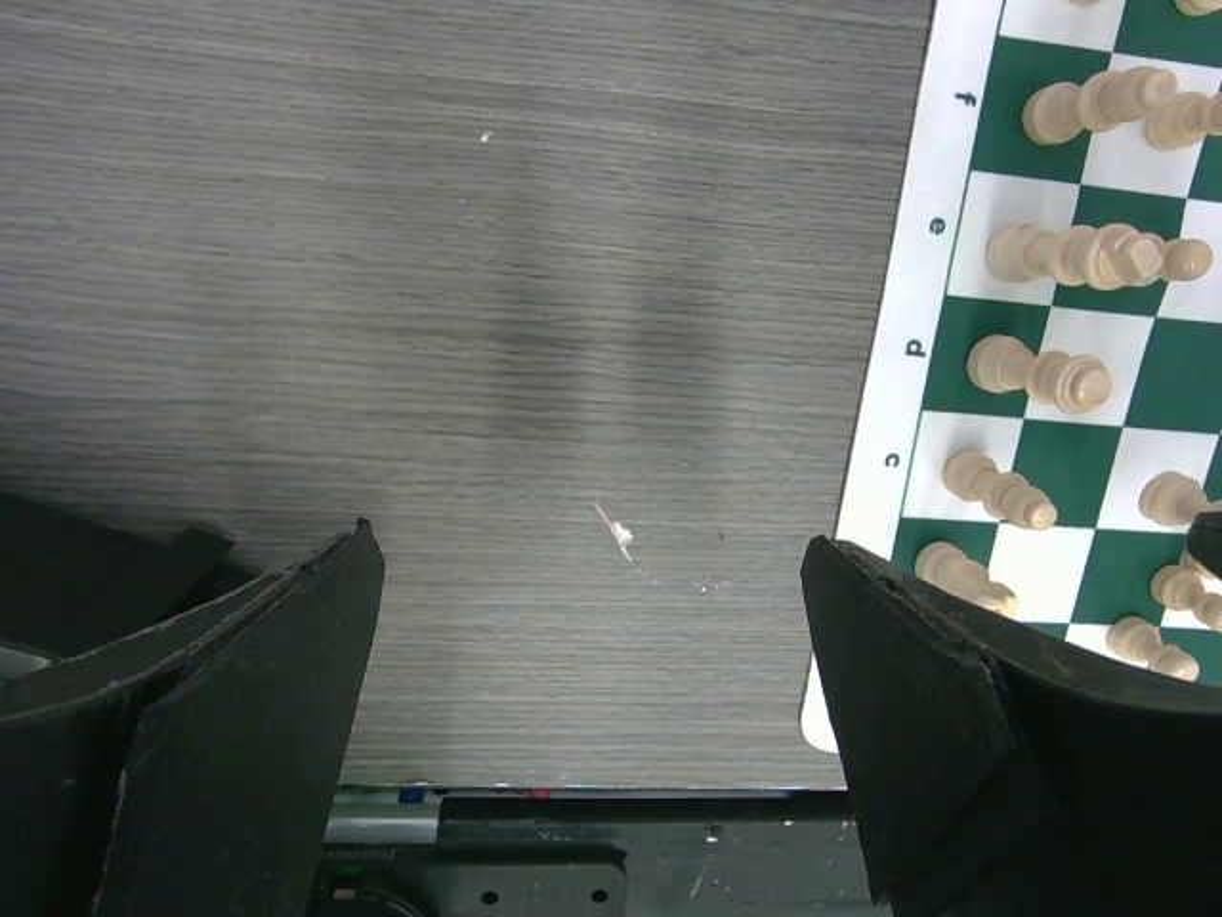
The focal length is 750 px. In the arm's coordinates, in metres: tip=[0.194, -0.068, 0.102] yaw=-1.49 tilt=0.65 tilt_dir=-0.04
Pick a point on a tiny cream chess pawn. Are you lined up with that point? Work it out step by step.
Tiny cream chess pawn: pixel (974, 478)
Going straight down, the gripper lands at: (570, 453)
Gap right in the image ≈ 0.129 m
Gap up in the image ≈ -0.007 m
Image right, in the arm's axes = (cos(yaw), sin(yaw)) = (cos(-1.49), sin(-1.49)) = (0.081, -0.997)
Image up, in the arm's axes = (-sin(yaw), cos(yaw)) = (0.997, 0.081)
Move = gap right · image right + gap up · image up = 0.129 · (0.081, -0.997) + (-0.007) · (0.997, 0.081) = (0.003, -0.129) m
Target = tip + move = (0.194, -0.068) + (0.003, -0.129) = (0.197, -0.197) m
Length of the move = √(0.003² + (-0.129)²) = 0.129 m
Lined up (within 0.02 m)? 0.129 ≥ 0.02, so no
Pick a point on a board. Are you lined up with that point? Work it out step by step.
Board: pixel (1079, 574)
Going straight down, the gripper lands at: (570, 453)
Gap right in the image ≈ 0.183 m
Gap up in the image ≈ -0.047 m
Image right, in the arm's axes = (cos(yaw), sin(yaw)) = (cos(-1.49), sin(-1.49)) = (0.081, -0.997)
Image up, in the arm's axes = (-sin(yaw), cos(yaw)) = (0.997, 0.081)
Move = gap right · image right + gap up · image up = 0.183 · (0.081, -0.997) + (-0.047) · (0.997, 0.081) = (-0.032, -0.186) m
Target = tip + move = (0.194, -0.068) + (-0.032, -0.186) = (0.162, -0.254) m
Length of the move = √((-0.032)² + (-0.186)²) = 0.189 m
Lined up (within 0.02 m)? 0.189 ≥ 0.02, so no
